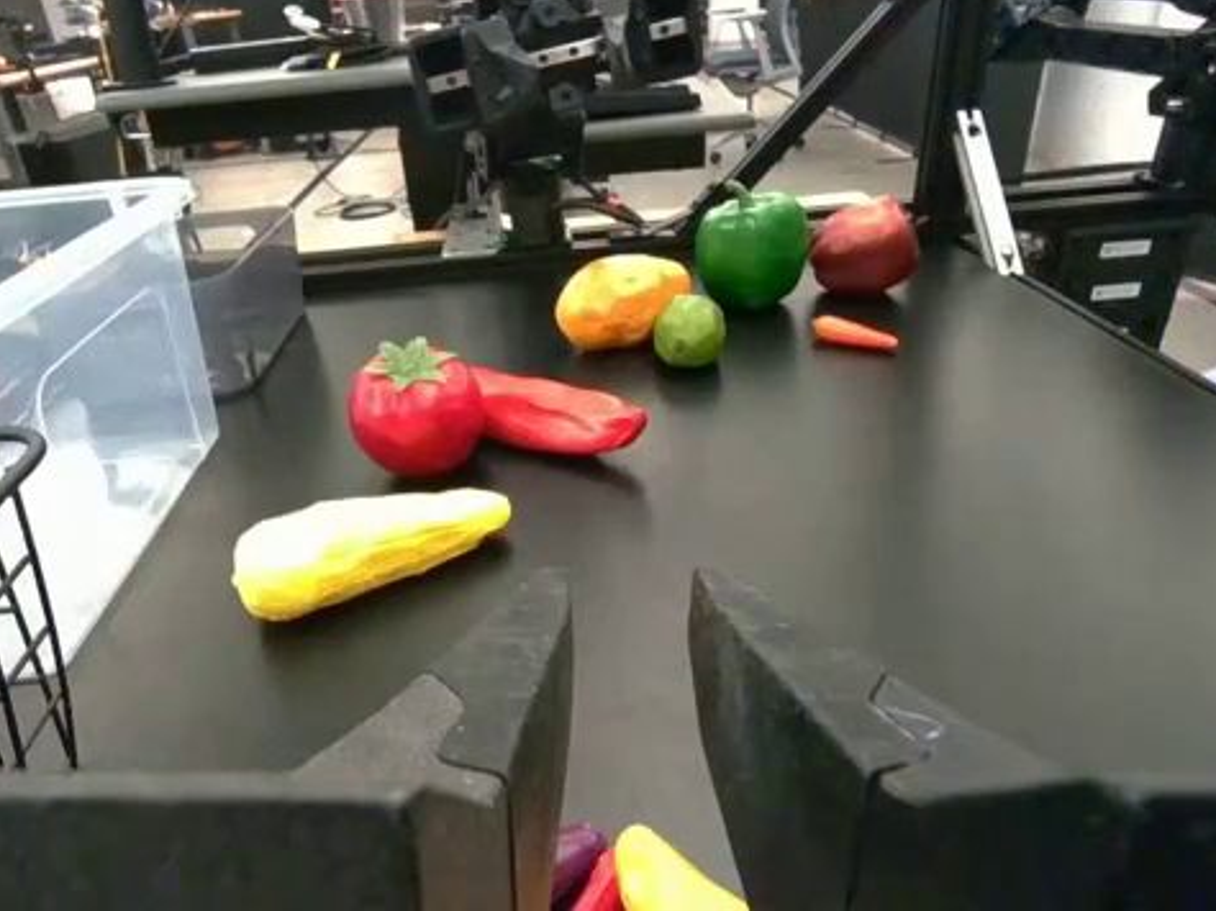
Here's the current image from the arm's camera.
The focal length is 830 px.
Operator: Suppose the red fruit near (414, 393) is to be moved into the carrot near (842, 332)'s column of the photo. Is the needed shift toward the right?
Robot: Yes.
Operator: Once the photo is flipped top to bottom, which side of the frame holds the carrot near (842, 332), right or left?
Robot: Right.
